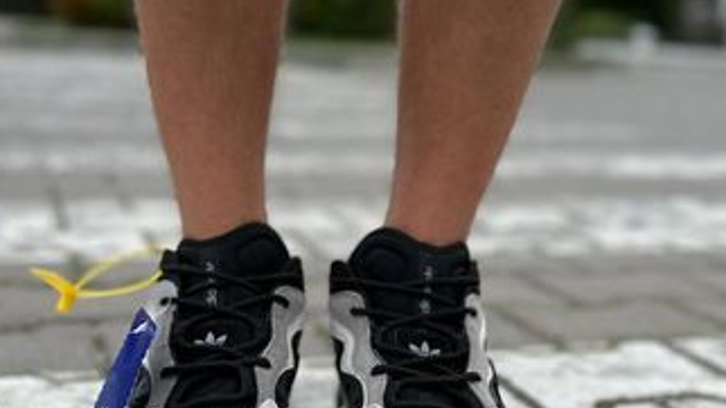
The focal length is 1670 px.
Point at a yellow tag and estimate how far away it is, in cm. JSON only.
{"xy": [91, 276], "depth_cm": 101.1}
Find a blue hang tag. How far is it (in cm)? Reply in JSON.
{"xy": [120, 384], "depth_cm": 91.4}
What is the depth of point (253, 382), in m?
0.91
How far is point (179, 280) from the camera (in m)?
0.93
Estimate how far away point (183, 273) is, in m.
0.93
